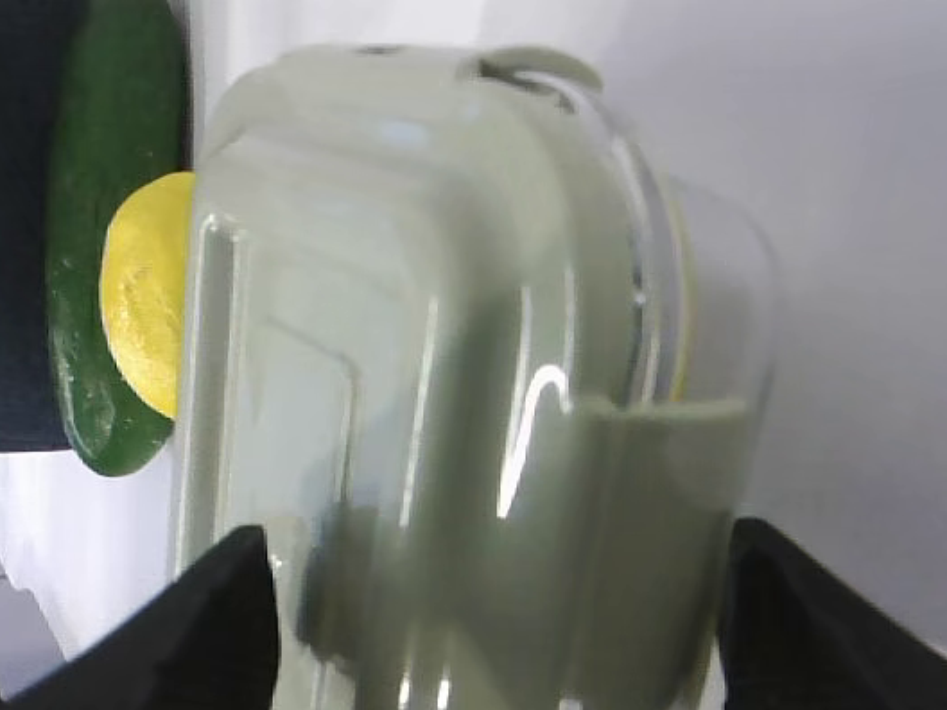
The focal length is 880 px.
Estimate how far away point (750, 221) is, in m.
0.134
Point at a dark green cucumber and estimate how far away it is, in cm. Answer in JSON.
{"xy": [121, 133], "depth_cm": 28.4}
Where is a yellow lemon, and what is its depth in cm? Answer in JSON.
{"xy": [147, 233], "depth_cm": 22.7}
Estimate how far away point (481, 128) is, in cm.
9.1
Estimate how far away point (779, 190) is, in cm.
13.0
